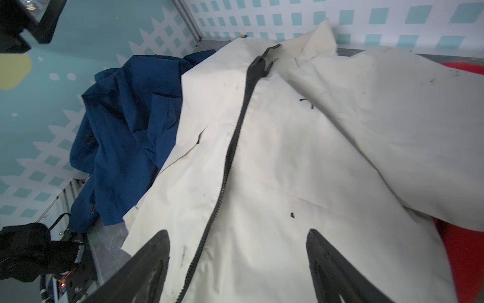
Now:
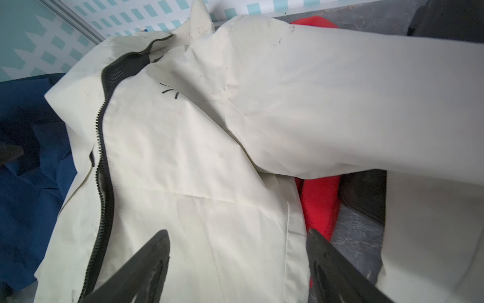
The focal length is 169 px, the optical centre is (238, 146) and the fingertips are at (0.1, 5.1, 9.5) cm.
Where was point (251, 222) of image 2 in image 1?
[382, 248]
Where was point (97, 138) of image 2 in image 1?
[236, 124]
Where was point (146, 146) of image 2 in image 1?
[276, 143]
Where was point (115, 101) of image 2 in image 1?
[257, 97]
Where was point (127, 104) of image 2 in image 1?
[268, 102]
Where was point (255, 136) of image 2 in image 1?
[406, 168]
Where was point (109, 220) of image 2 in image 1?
[223, 197]
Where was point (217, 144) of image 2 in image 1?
[349, 162]
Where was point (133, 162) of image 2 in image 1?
[257, 153]
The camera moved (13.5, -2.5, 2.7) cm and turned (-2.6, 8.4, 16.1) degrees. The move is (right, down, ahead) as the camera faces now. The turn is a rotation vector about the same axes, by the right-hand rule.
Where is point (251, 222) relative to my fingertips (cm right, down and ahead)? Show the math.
Same point in image 1: (382, 248)
Lens distortion: small
With the camera's turn undone = (382, 248) rotated by (2.6, -8.4, -16.1) degrees = (360, 193)
Shift in x = 360 - 251 = 109 px
Pixels from centre = 360 - 238 = 122 px
Depth = (focal length × move right - pixels from centre × move ahead) / shift = (169 × 13.5 - 122 × 2.7) / 109 = (2281.5 - 329.4) / 109 = 1952.1 / 109 = 17.9 cm
Right of the camera ≈ 1.4 cm
Down from the camera ≈ 7.4 cm
From the fingertips = (right, down, depth) - fingertips = (1.4, 7.4, 17.9) - (0.1, 5.1, 9.5) = (1.3, 2.3, 8.4) cm
Between the fingers? no
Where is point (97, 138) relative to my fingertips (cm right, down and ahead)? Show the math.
Same point in image 1: (236, 124)
Lens distortion: small
With the camera's turn undone = (236, 124) rotated by (2.6, -8.4, -16.1) degrees = (204, 121)
Shift in x = 204 - 97 = 107 px
Pixels from centre = 204 - 238 = -34 px
Depth = (focal length × move right - pixels from centre × move ahead) / shift = (169 × 13.5 - (-34) × 2.7) / 107 = (2281.5 - (-91.8)) / 107 = 2373.3 / 107 = 22.2 cm
Right of the camera = (x - centre x) × depth / focal length = (97 - 238) × 22.2 / 169 = -18.5 cm
Down from the camera = (y - centre y) × depth / focal length = (138 - 146) × 22.2 / 169 = -1.1 cm
From the fingertips = (right, down, depth) - fingertips = (-18.5, -1.1, 22.2) - (0.1, 5.1, 9.5) = (-18.6, -6.2, 12.7) cm
Between the fingers? no
